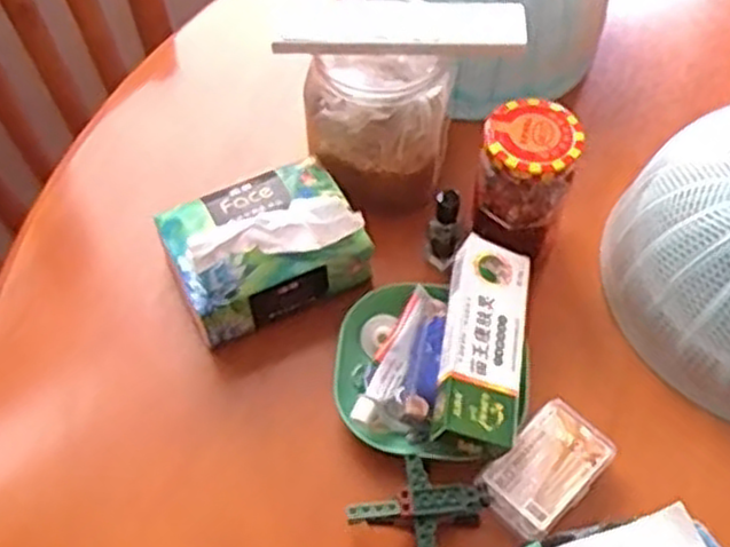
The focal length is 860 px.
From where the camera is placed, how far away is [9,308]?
652 millimetres

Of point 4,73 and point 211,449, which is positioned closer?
point 211,449

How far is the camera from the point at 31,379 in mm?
622

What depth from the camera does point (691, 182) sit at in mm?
594

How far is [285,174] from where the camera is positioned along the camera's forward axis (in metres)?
0.639

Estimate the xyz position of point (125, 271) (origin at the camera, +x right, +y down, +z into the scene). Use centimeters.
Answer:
(-18.7, -0.2, 66.0)

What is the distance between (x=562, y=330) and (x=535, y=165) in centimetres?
13.4

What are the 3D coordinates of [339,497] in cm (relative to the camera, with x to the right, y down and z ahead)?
(-1.7, 14.5, 56.4)

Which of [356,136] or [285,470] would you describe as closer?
[285,470]

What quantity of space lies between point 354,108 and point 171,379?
9.38 inches

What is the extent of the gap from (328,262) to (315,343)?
0.193 ft

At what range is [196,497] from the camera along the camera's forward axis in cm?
57.8

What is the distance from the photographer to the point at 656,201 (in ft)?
2.006

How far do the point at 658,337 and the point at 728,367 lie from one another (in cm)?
4.8

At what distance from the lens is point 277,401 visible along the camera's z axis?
59.9 centimetres

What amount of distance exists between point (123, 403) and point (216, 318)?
95mm

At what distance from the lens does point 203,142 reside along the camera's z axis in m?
0.728

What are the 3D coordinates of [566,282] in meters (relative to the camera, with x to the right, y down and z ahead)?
(0.150, 0.006, 0.653)

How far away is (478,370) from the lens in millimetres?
548

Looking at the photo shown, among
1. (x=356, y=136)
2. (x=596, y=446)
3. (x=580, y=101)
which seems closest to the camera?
(x=596, y=446)

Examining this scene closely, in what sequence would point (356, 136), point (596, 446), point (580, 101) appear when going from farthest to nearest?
1. point (580, 101)
2. point (356, 136)
3. point (596, 446)

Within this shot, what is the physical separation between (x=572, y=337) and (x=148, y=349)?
0.308 meters
